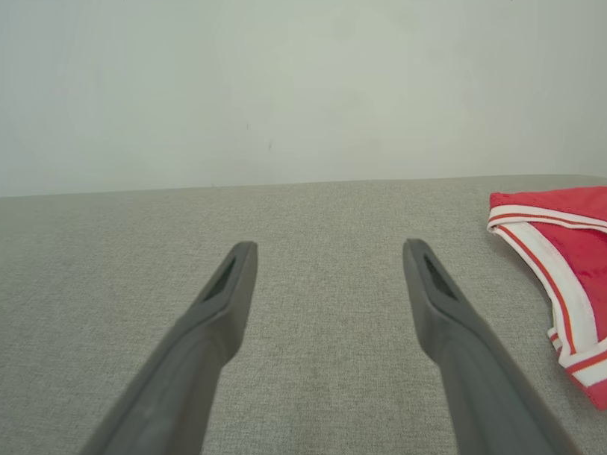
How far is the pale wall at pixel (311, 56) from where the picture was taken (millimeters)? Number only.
578
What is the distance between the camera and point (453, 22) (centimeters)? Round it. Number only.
53
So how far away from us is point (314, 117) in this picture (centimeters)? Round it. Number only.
62
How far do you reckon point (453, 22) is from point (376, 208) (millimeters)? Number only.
347
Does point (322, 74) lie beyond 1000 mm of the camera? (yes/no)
no
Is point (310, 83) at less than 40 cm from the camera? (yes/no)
no
